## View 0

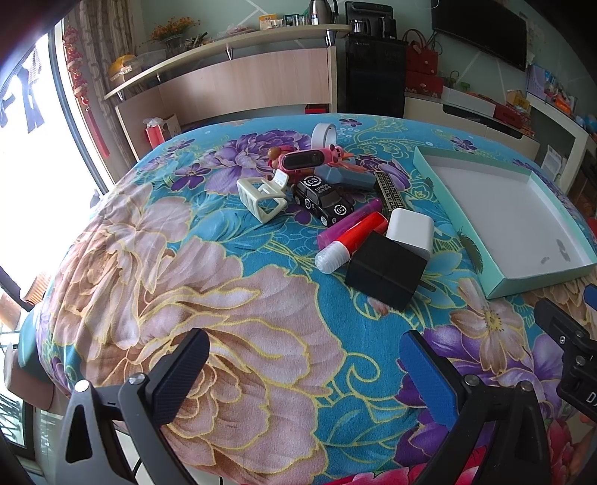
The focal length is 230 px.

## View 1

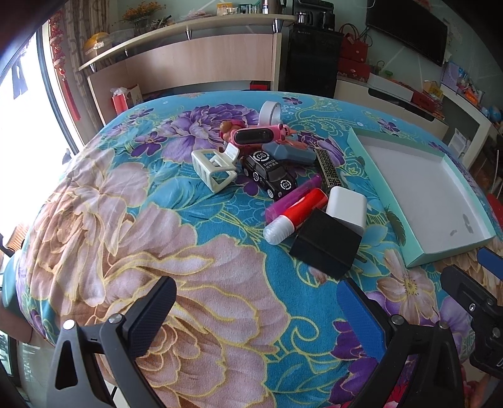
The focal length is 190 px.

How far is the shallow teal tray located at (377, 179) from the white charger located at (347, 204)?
approx. 8.1 cm

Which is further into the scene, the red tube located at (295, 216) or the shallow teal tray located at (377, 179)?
the shallow teal tray

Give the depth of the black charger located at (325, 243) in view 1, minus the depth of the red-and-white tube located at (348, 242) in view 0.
-3.5 cm

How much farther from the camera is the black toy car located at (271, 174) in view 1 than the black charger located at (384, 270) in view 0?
4.7 cm

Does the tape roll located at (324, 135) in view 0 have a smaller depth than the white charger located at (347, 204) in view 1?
no

